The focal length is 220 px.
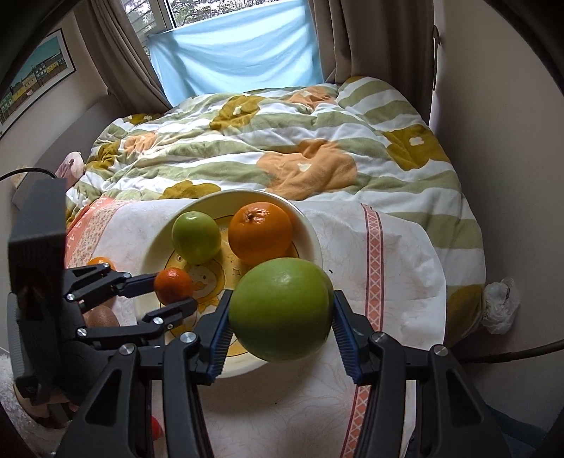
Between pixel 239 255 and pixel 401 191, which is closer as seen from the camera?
pixel 239 255

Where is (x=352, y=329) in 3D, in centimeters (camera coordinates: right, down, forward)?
(2.8, 3.6, 7.9)

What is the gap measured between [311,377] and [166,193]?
2.238 feet

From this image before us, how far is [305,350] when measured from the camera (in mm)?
82

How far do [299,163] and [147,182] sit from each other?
1.925 feet

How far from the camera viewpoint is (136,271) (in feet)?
0.80

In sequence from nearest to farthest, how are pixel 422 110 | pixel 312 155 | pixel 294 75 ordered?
pixel 312 155, pixel 422 110, pixel 294 75

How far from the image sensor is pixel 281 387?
15.3 centimetres

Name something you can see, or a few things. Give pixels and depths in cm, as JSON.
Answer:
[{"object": "large round green fruit", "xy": [282, 310], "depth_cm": 8.0}]

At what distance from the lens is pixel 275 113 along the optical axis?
2.132 ft

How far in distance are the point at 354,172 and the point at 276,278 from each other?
0.49 meters

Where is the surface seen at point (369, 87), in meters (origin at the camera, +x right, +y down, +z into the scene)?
(0.354, -0.622, 0.658)

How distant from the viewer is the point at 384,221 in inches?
8.75

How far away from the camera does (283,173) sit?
55.6 cm

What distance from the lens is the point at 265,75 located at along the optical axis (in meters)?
1.05

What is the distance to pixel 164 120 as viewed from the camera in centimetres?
101.6
